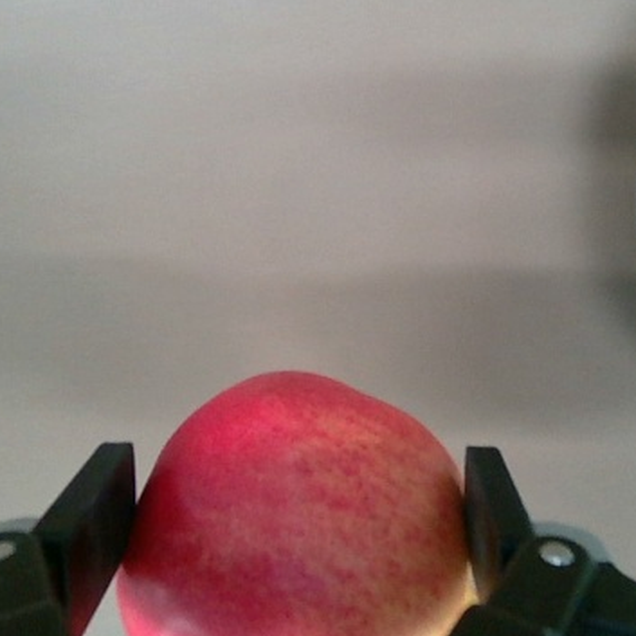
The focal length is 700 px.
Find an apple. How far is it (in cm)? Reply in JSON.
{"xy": [299, 521], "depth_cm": 12.7}
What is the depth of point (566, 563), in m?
0.107
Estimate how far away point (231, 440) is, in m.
0.140
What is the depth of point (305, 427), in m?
0.140
